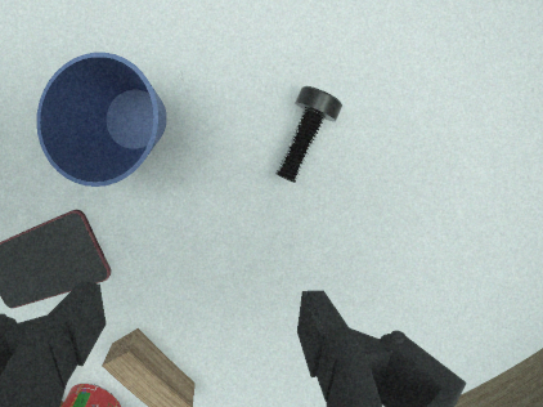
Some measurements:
What distance is the phone at pixel (46, 260) from the camera at, in mm? Return JSON. Answer: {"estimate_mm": 283}
Please report the distance between the lens and the block at pixel (149, 374). I need it in mm. Return JSON. Answer: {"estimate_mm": 290}
Quick one: the point at (50, 245) or the point at (256, 354), which is farther out from the camera? Return JSON. Answer: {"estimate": "point at (256, 354)"}
Can you estimate how far the phone at pixel (46, 260) is from the block at pixel (149, 374), in mm? Return JSON. Answer: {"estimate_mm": 158}
Give me the depth of the point at (36, 148). I need it in mm. Return JSON. Answer: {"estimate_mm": 263}
Say the depth of the bolt at pixel (308, 126). I need it in mm. Return JSON. Answer: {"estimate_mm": 268}
How far off is the cup at pixel (99, 119) from whoever took this picture, in mm? Return JSON. Answer: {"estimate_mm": 252}
